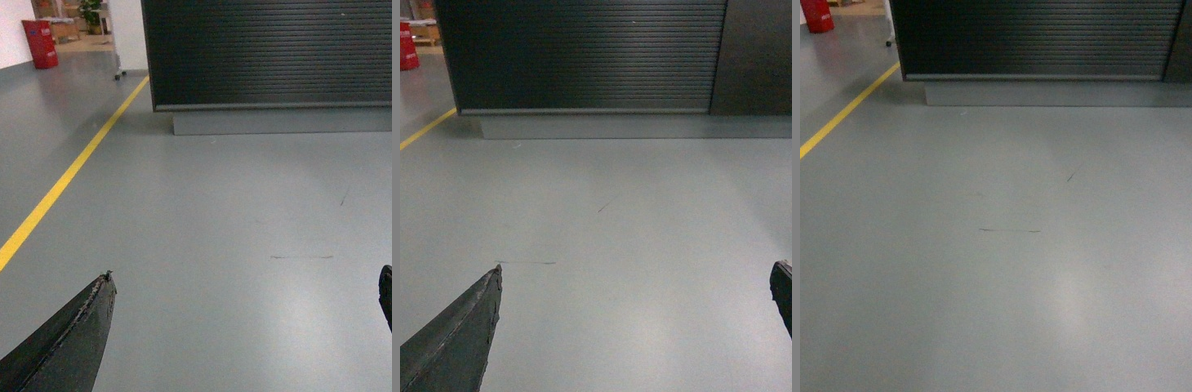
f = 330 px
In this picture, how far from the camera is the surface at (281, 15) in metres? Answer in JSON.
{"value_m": 1.48}
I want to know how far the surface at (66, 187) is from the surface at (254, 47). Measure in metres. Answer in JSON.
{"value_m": 1.06}
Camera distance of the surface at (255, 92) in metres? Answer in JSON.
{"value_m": 1.64}
